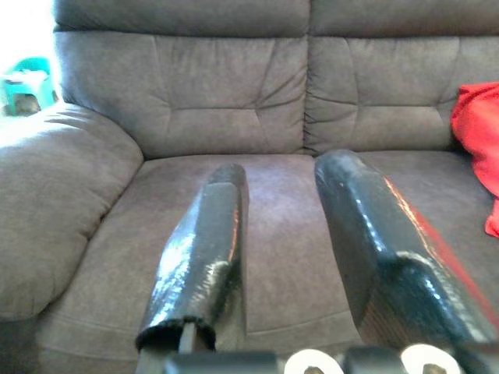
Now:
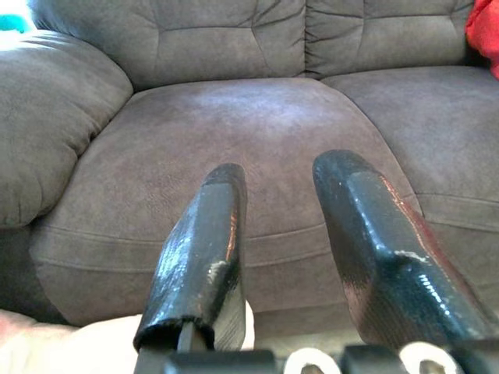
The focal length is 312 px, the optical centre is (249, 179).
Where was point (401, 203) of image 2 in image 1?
on the gripper
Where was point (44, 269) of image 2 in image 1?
[47, 353]
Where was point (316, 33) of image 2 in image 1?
[314, 116]
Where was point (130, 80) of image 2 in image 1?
[141, 151]
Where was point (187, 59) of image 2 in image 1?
[195, 135]
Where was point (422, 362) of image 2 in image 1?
on the gripper
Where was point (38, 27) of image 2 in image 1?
[65, 101]
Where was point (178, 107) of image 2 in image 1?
[181, 191]
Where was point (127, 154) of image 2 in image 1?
[132, 242]
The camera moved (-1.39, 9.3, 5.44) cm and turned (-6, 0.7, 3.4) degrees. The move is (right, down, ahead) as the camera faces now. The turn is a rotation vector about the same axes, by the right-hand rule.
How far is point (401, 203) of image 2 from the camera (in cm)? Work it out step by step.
Same point in image 1: it moves with the camera, so can't triangulate
Depth ≈ 6.6 cm
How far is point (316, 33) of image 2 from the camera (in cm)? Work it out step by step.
Same point in image 1: (314, 116)
Lens distortion: small
With the camera's turn undone = (314, 116) rotated by (6, -0.7, -3.4) degrees = (307, 78)
Disparity in y = 78 - 33 = 45 px
Pixels from centre = 78 - 179 = -101 px
Depth = (focal length * move down - pixels from centre * move ahead) / disparity = (312 * 9.3 - (-101) * 5.44) / 45 = (2901.6 - (-549.44)) / 45 = 3451.04 / 45 = 76.7 cm
